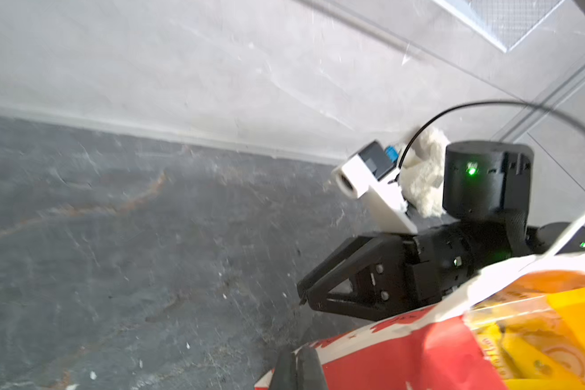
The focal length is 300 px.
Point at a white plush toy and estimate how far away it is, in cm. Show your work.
Location: (422, 174)
Edge pixels: (420, 215), (426, 129)
Apparent size = √((426 − 420)² + (215 − 129)²) = 86 px
True size ≈ 16.3 cm
Depth = focal length × true size ÷ apparent size = 300 × 16.3 ÷ 86 = 56.9 cm
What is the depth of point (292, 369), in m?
0.083
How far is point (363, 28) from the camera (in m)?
0.425
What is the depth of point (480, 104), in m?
0.652
